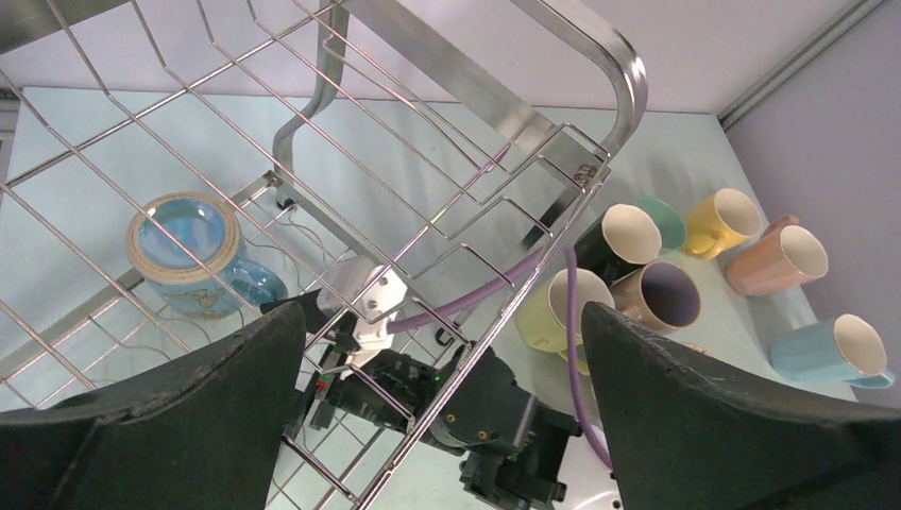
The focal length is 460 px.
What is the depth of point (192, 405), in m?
0.08
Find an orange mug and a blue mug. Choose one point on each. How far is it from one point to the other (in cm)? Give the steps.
Orange mug: at (783, 260), depth: about 62.9 cm
Blue mug: at (833, 350), depth: about 58.7 cm
Offset in the image plane: about 12.1 cm
Depth offset = 62.9 - 58.7 = 4.2 cm
Distance = sqrt(offset in the image plane^2 + depth offset^2) = sqrt(12.1^2 + 4.2^2) = 12.8 cm
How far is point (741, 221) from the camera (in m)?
0.66
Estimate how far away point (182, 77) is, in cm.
58.4
